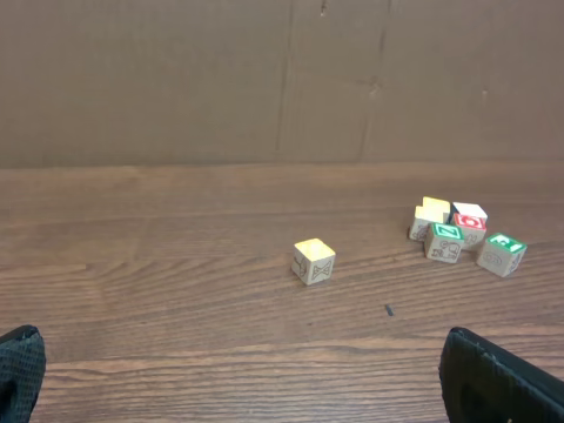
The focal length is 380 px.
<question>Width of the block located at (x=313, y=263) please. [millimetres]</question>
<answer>Probably around 38 mm.</answer>
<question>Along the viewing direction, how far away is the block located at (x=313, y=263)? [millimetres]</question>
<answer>About 356 mm.</answer>
